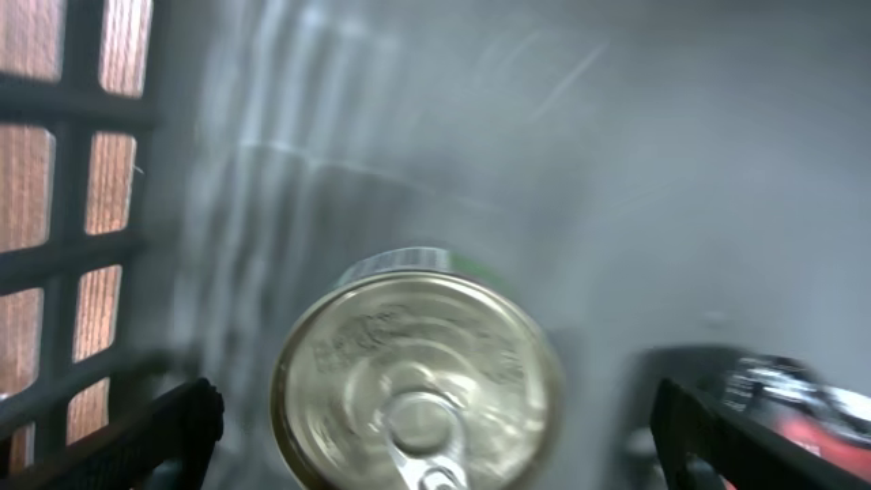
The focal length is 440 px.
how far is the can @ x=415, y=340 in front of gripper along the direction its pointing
Close to 27 mm.
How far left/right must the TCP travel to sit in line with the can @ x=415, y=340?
My estimate is 5 mm to the left.
